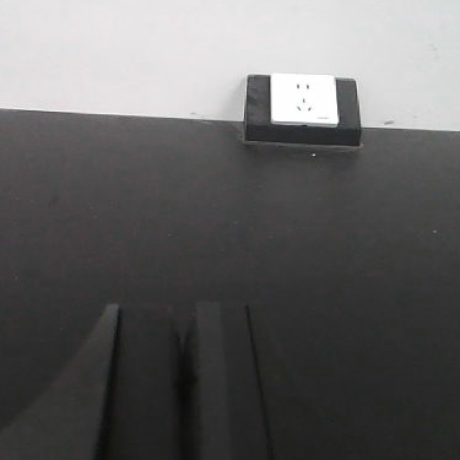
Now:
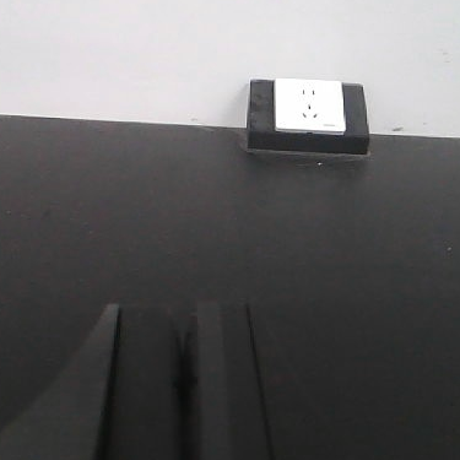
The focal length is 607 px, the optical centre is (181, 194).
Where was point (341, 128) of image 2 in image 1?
[334, 120]
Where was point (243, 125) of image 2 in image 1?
[240, 118]
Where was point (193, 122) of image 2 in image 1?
[192, 115]
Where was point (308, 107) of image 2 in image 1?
[303, 100]
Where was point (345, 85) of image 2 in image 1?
[338, 79]
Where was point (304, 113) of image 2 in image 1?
[299, 106]
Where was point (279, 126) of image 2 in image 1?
[274, 119]
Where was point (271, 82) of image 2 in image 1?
[267, 77]
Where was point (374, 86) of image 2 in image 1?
[367, 81]
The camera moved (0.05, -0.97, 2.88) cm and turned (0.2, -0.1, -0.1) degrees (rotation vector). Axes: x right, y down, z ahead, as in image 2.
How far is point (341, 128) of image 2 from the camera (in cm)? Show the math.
Match in image 1: (334, 120)
Lens distortion: small
With the camera's turn undone = (334, 120) rotated by (-0.2, 0.1, 0.1) degrees = (335, 122)
Shift in x = 335 - 341 = -6 px, too small to triangulate
Depth by eye ~ 74.2 cm
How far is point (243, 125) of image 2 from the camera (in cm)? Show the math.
Match in image 1: (240, 118)
Lens distortion: small
With the camera's turn undone = (240, 118) rotated by (-0.2, 0.1, 0.1) degrees = (241, 120)
Shift in y = 120 - 125 = -5 px, too small to triangulate
Depth by eye ~ 83.3 cm
